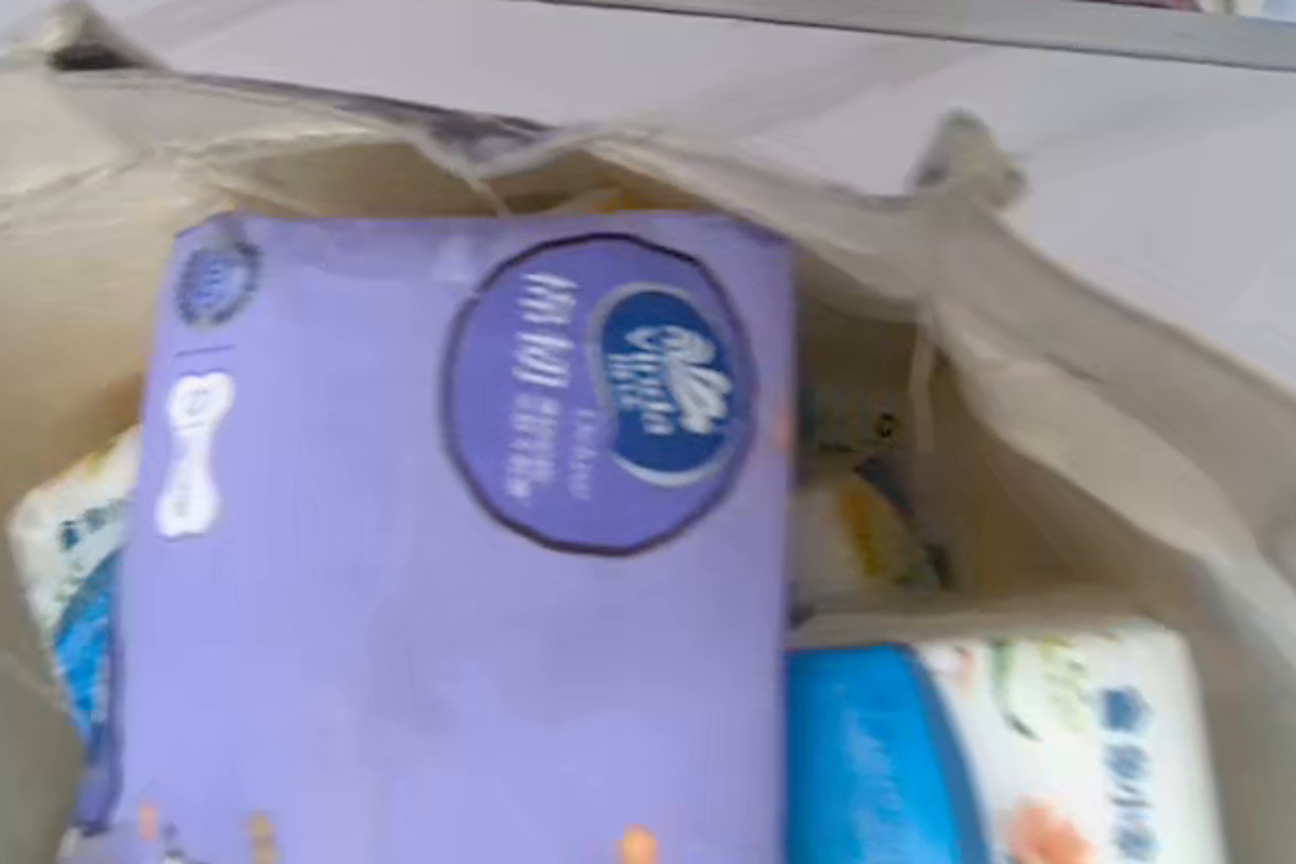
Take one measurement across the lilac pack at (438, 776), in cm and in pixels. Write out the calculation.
Physical size ≈ 8.6 cm
Edges: (120, 759), (782, 795)
Size in the image = √((782 − 120)² + (795 − 759)²) = 663 px
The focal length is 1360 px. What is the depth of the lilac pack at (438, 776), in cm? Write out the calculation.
Distance = focal length × physical size ÷ size in the image = 1360 × 8.6 ÷ 663 = 17.6 cm
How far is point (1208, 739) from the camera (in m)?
0.195
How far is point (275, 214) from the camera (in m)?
0.219
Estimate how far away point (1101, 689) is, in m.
0.190
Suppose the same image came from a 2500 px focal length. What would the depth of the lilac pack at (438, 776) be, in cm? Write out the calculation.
Distance = focal length × physical size ÷ size in the image = 2500 × 8.6 ÷ 663 = 32.4 cm
